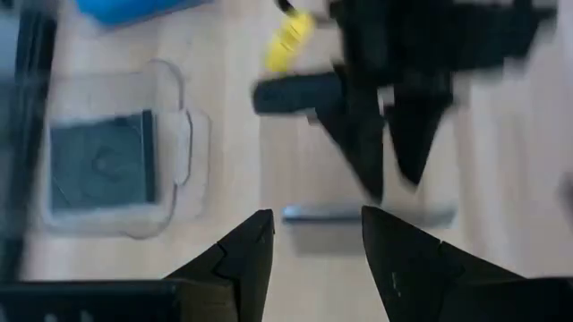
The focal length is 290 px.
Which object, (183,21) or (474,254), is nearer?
(474,254)

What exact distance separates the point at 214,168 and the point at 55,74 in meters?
0.268

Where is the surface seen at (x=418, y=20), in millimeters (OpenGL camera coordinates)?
(68, 75, -151)

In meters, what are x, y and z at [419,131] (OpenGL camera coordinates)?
(0.091, 0.023, -0.201)

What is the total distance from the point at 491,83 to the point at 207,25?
0.356 m

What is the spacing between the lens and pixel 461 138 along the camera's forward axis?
0.327 meters

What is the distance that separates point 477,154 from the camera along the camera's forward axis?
32.2 centimetres

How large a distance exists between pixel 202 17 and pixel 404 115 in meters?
0.309

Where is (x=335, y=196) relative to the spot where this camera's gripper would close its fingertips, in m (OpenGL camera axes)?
(0.043, -0.018, -0.225)

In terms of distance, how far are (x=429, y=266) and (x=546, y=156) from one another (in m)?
0.356

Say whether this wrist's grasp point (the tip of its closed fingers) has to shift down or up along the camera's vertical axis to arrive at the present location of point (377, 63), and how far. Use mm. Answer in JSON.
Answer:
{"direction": "up", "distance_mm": 75}

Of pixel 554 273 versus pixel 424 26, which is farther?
pixel 554 273

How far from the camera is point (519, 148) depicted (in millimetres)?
318

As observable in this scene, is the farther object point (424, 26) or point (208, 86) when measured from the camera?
point (208, 86)

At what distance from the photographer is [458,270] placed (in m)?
0.060

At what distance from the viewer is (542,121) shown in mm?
319

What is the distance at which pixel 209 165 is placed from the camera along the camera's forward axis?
0.356 meters

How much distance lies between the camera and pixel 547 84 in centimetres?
32.3

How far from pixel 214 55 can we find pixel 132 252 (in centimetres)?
26.7

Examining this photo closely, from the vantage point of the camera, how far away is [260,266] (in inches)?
3.17

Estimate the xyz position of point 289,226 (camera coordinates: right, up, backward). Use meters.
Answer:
(0.001, -0.073, -0.336)

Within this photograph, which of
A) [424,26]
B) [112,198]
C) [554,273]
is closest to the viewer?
[424,26]

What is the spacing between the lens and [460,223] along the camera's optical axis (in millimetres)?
315

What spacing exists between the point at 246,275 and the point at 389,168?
0.294 metres

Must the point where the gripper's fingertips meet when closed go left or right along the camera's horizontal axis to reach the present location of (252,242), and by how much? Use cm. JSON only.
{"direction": "left", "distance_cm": 1.9}

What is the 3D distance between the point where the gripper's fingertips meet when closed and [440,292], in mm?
54

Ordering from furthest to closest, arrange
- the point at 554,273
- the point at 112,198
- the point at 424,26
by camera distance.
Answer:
the point at 112,198 > the point at 554,273 > the point at 424,26
